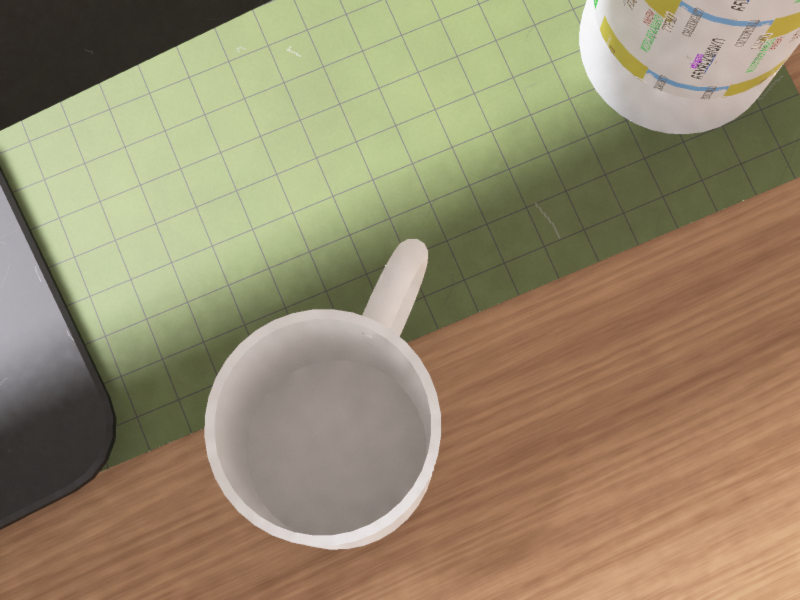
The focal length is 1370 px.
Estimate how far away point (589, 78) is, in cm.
52.7
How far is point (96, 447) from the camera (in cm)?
49.1
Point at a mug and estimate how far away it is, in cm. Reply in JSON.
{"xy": [329, 418], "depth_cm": 49.9}
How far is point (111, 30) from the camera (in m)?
0.36
